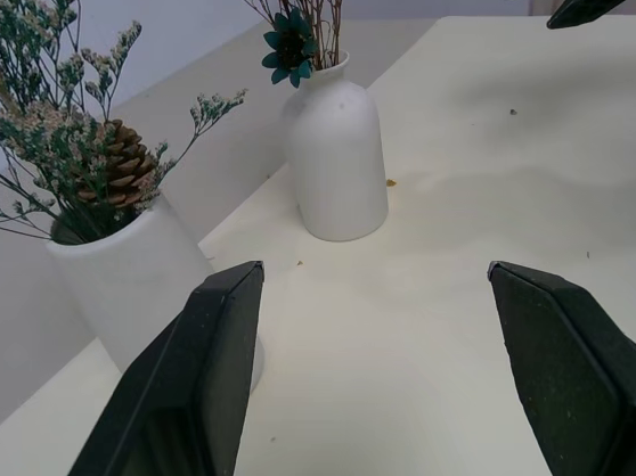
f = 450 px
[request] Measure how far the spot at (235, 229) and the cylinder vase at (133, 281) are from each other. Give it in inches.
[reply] 8.3 in
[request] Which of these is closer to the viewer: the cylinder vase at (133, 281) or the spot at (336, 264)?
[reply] Looks like the cylinder vase at (133, 281).
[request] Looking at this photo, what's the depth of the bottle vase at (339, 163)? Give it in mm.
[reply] The bottle vase at (339, 163) sits about 322 mm away.
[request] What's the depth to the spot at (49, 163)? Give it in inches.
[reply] 6.8 in or so.
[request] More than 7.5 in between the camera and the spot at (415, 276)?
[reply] yep
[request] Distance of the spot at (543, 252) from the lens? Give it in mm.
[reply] The depth is 317 mm.
